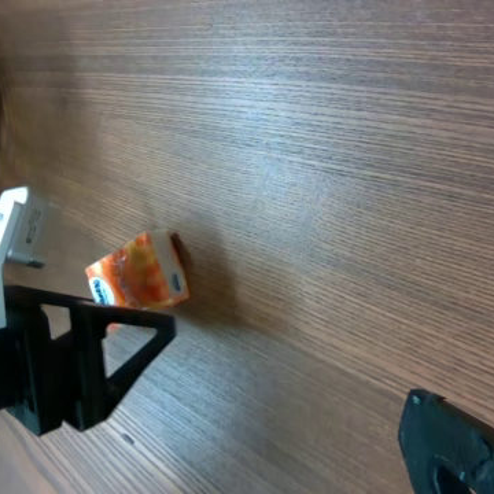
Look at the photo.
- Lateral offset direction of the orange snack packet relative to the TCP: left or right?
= left
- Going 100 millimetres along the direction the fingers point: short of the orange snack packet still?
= Yes
